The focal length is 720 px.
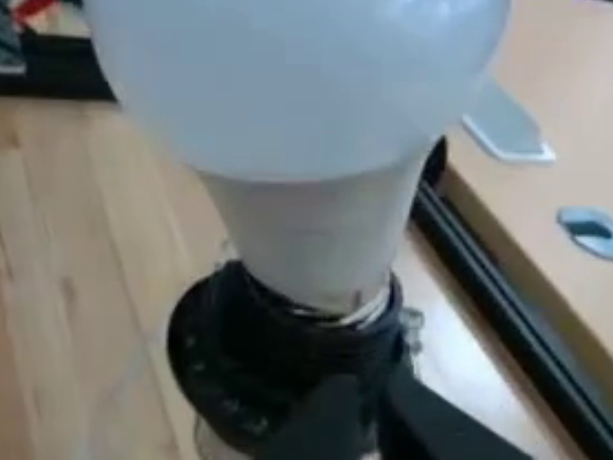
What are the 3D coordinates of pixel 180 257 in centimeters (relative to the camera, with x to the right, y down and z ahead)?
(-7.9, 1.8, 46.0)

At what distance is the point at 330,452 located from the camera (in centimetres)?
7.7

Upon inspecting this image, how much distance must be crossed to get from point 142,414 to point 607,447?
27.0cm

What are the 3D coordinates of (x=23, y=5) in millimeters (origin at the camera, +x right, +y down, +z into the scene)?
(-220, -173, 578)

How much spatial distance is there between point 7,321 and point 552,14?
1022 millimetres

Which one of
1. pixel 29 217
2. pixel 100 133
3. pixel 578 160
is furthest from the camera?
pixel 578 160

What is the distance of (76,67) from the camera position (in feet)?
1.87

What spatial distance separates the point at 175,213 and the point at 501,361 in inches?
9.36

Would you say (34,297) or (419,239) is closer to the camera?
(34,297)

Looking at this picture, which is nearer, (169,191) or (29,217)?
(29,217)

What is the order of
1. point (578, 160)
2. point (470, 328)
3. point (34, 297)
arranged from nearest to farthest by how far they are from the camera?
point (34, 297) < point (470, 328) < point (578, 160)

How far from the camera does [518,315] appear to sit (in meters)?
0.49

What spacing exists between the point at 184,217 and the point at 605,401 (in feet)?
0.98

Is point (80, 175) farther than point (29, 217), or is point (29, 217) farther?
point (80, 175)

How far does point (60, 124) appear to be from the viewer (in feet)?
1.75

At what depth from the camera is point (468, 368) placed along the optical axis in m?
0.46

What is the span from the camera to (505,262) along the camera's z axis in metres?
0.58

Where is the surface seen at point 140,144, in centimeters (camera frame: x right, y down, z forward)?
(-12.3, -6.2, 54.5)

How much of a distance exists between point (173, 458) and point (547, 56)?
2.655 ft

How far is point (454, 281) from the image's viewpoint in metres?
0.52

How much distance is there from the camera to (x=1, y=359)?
36.0 cm

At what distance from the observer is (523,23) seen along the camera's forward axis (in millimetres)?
1061

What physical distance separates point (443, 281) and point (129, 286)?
0.22 m
